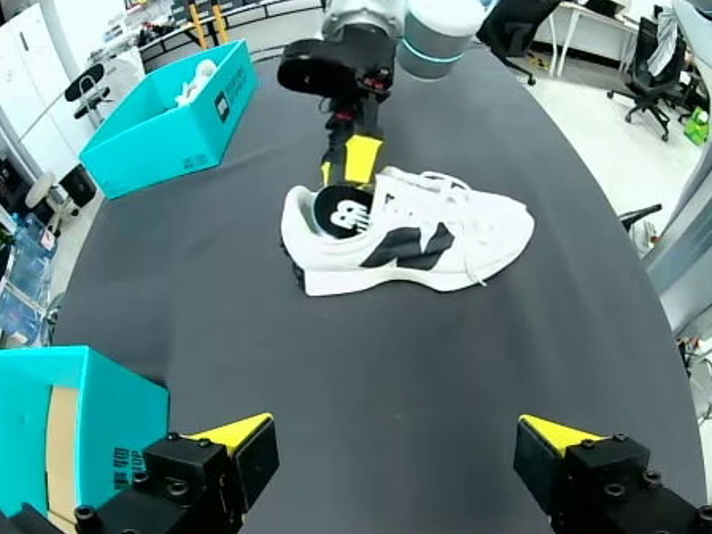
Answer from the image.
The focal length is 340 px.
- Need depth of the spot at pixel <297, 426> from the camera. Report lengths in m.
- 0.307 metres.
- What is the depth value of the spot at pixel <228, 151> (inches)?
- 23.2 inches.
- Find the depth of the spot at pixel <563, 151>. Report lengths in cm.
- 50.3 centimetres.
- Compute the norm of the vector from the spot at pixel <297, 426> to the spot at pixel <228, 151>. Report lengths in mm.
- 509 millimetres.
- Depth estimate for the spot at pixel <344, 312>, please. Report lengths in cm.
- 37.3 centimetres.
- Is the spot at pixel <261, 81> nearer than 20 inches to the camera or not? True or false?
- False.
